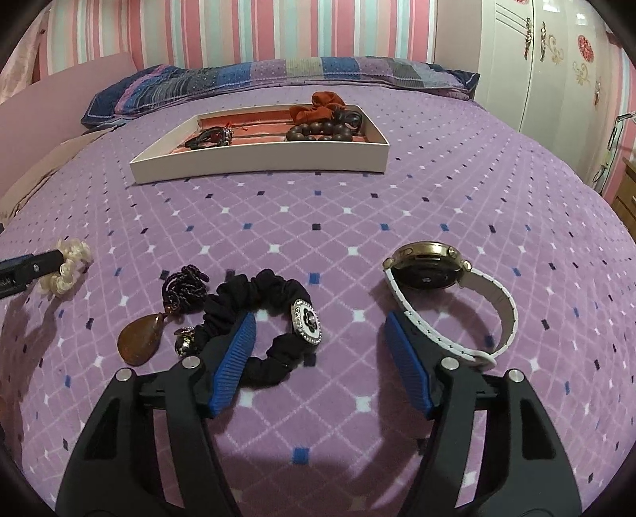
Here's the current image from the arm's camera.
What's the distance from my viewpoint to the point at (x=180, y=323)?
Options: 26 centimetres | 13 centimetres | 53 centimetres | 108 centimetres
13 centimetres
Estimate how far from the lens the point at (x=409, y=260) is.
Options: 12 centimetres | 54 centimetres | 26 centimetres
12 centimetres
Of the two, the point at (x=340, y=445) and the point at (x=455, y=244), which is closest to the camera?
Options: the point at (x=455, y=244) | the point at (x=340, y=445)
the point at (x=340, y=445)
What is the distance between the camera and the point at (x=490, y=236)?
Options: 18 centimetres | 10 centimetres
18 centimetres
How far away from the viewer does the point at (x=367, y=221) sit?
Options: 10 centimetres | 19 centimetres
19 centimetres
